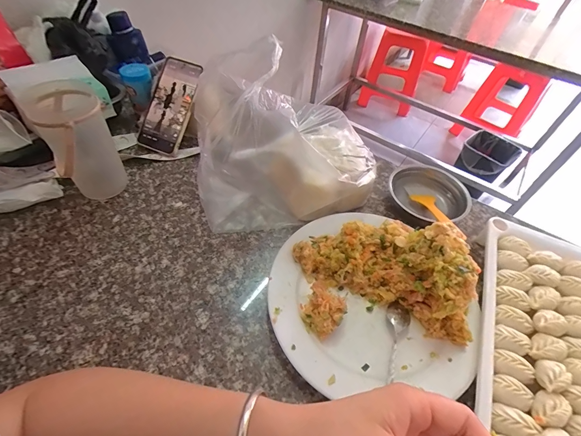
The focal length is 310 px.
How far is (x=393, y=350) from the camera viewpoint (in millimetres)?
329

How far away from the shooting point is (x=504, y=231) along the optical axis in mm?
422

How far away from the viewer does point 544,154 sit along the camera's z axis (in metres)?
1.490

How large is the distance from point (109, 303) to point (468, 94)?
2659 mm

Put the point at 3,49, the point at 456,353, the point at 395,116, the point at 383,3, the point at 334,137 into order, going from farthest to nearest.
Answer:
the point at 395,116
the point at 383,3
the point at 3,49
the point at 334,137
the point at 456,353

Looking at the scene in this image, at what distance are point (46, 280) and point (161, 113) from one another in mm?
320

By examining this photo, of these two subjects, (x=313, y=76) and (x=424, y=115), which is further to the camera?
(x=424, y=115)

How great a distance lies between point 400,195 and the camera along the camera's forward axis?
0.502 meters

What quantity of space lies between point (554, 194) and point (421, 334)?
203.2cm

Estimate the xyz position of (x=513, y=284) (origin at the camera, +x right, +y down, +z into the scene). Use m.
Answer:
(0.274, 0.082, 0.376)

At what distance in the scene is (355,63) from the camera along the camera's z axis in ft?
6.087

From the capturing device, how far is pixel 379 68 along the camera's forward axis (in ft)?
6.713

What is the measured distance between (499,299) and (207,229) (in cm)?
38.7

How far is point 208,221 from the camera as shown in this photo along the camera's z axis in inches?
17.81

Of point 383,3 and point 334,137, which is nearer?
point 334,137

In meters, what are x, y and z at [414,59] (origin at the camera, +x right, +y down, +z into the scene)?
(0.806, -1.027, 1.980)

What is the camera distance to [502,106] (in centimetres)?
204.9

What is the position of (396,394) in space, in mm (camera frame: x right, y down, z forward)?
(68, 113, 196)

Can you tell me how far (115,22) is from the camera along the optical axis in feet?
2.164

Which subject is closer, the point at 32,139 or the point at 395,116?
the point at 32,139

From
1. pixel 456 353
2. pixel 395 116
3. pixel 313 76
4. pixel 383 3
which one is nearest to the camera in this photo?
pixel 456 353

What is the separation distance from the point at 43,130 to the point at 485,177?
156.1 centimetres

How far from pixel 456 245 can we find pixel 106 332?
39.9cm
